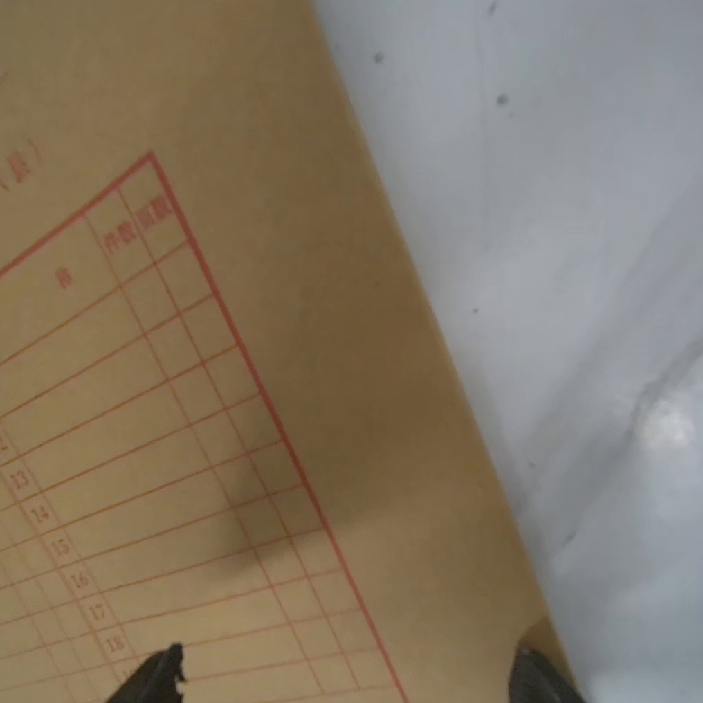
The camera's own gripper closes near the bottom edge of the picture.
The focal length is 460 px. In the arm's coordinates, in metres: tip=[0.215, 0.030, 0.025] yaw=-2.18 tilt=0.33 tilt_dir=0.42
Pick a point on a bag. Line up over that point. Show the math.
Bag: at (131, 356)
Spot straight below the gripper: (366, 631)
Gap right in the picture ≈ -0.055 m
Gap up in the picture ≈ 0.057 m
Picture right, in the arm's axes = (cos(yaw), sin(yaw)) = (cos(-2.18), sin(-2.18)) = (-0.572, -0.820)
Picture up, in the arm's axes = (-sin(yaw), cos(yaw)) = (0.820, -0.572)
Move = gap right × picture right + gap up × picture up = -0.055 × (-0.572, -0.820) + 0.057 × (0.820, -0.572) = (0.078, 0.012) m
Goal = tip + move = (0.215, 0.030) + (0.078, 0.012) = (0.293, 0.042) m
Length of the move = √(0.078² + 0.012²) = 0.079 m
Lined up already (within 0.02 m)? 0.079 ≥ 0.02, so no
